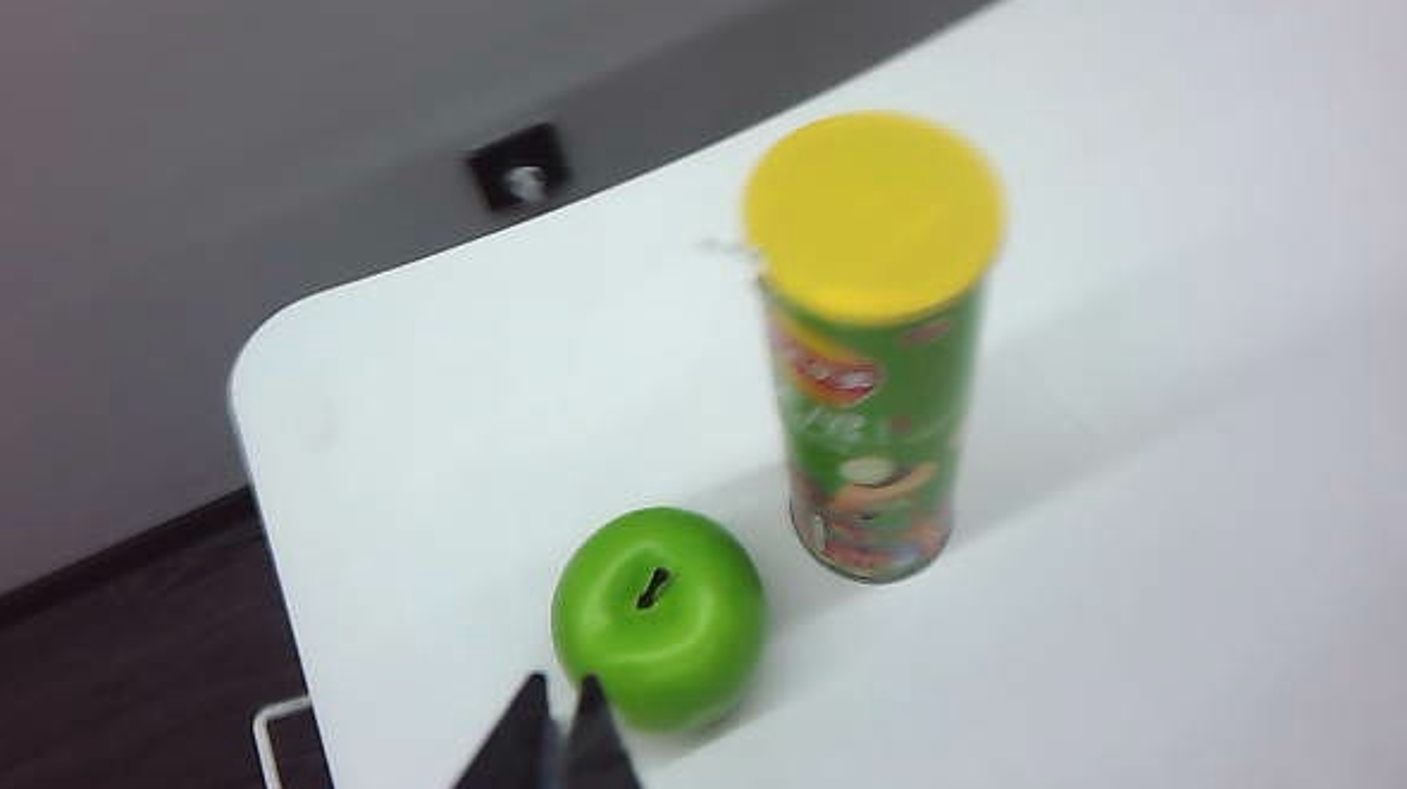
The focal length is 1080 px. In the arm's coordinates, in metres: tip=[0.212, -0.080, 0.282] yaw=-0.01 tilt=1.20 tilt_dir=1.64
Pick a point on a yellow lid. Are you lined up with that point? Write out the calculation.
Yellow lid: pixel (874, 208)
Where the gripper would land if it went straight down: below the picture
Gap right in the picture: about 0.041 m
Gap up in the picture: about 0.174 m
Picture right, in the arm's axes = (cos(yaw), sin(yaw)) = (cos(-0.01), sin(-0.01)) = (1.000, -0.010)
Picture up, in the arm's axes = (-sin(yaw), cos(yaw)) = (0.010, 1.000)
Move = gap right * picture right + gap up * picture up = 0.041 * (1.000, -0.010) + 0.174 * (0.010, 1.000) = (0.043, 0.174) m
New position = tip + move = (0.212, -0.080) + (0.043, 0.174) = (0.255, 0.094) m
Distance to move = sqrt(0.043^2 + 0.174^2) = 0.179 m
Lined up (within 0.02 m)? 0.179 >= 0.02, so no
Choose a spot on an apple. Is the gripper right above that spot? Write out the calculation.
Apple: pixel (656, 613)
Where the gripper would land if it went straight down: below the picture
Gap right in the picture: about -0.045 m
Gap up in the picture: about 0.120 m
Picture right, in the arm's axes = (cos(yaw), sin(yaw)) = (cos(-0.01), sin(-0.01)) = (1.000, -0.010)
Picture up, in the arm's axes = (-sin(yaw), cos(yaw)) = (0.010, 1.000)
Move = gap right * picture right + gap up * picture up = -0.045 * (1.000, -0.010) + 0.120 * (0.010, 1.000) = (-0.044, 0.120) m
New position = tip + move = (0.212, -0.080) + (-0.044, 0.120) = (0.168, 0.040) m
Distance to move = sqrt((-0.044)^2 + 0.120^2) = 0.128 m
Lined up (within 0.02 m)? 0.128 >= 0.02, so no
